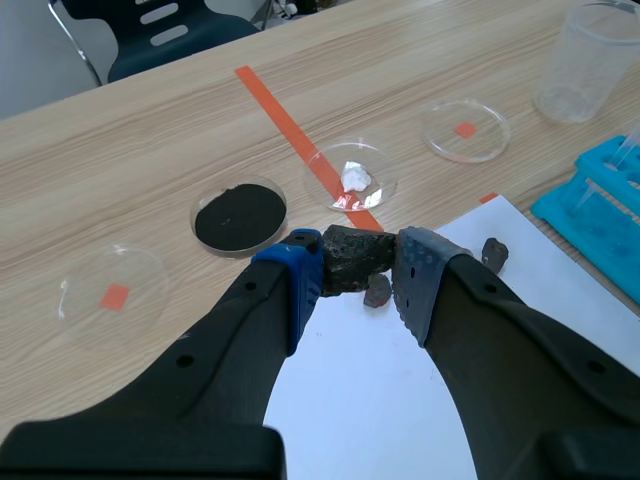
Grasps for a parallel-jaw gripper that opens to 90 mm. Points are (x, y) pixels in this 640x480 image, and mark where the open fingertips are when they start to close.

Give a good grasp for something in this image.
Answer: [[316, 182], [395, 180]]

